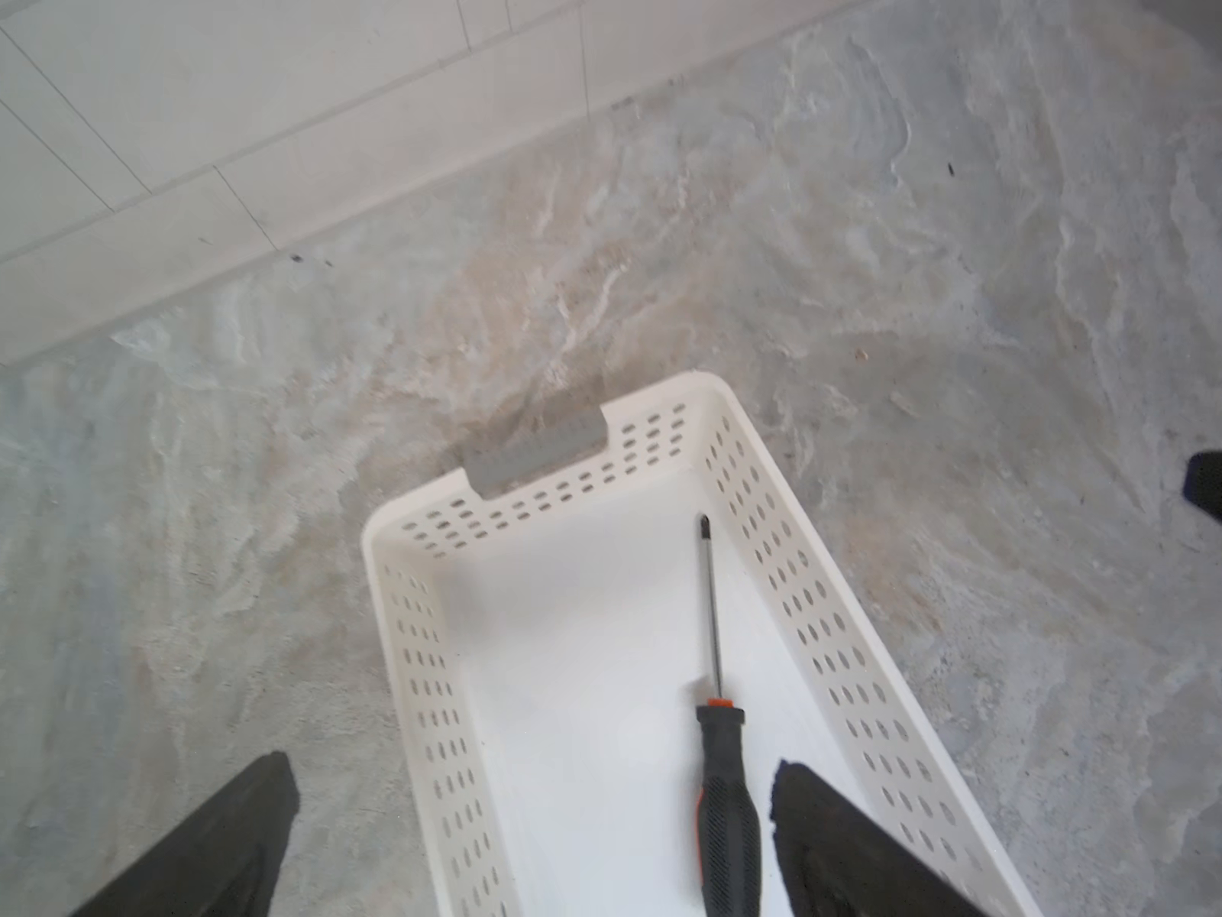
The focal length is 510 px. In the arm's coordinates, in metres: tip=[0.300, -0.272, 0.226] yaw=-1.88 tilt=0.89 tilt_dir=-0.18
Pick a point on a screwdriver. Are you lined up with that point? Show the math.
Screwdriver: at (725, 807)
Where the gripper would land, going straight down: (602, 721)
Error right in the picture ~ 0.061 m
Error up in the picture ~ -0.036 m
Picture right, in the arm's axes = (cos(yaw), sin(yaw)) = (cos(-1.88), sin(-1.88)) = (-0.304, -0.953)
Picture up, in the arm's axes = (-sin(yaw), cos(yaw)) = (0.953, -0.304)
Move = error right * picture right + error up * picture up = 0.061 * (-0.304, -0.953) + (-0.036) * (0.953, -0.304) = (-0.053, -0.047) m
Goal = tip + move = (0.300, -0.272) + (-0.053, -0.047) = (0.247, -0.319) m
Length of the move = sqrt((-0.053)**2 + (-0.047)**2) = 0.071 m
Lined up (within 0.02 m)? 0.071 >= 0.02, so no
